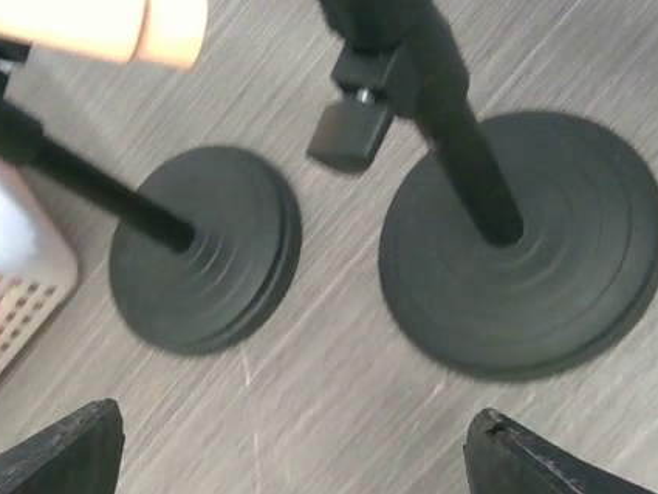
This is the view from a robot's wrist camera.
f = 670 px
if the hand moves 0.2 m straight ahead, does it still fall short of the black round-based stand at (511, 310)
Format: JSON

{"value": false}

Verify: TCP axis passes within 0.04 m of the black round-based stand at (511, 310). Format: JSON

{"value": false}

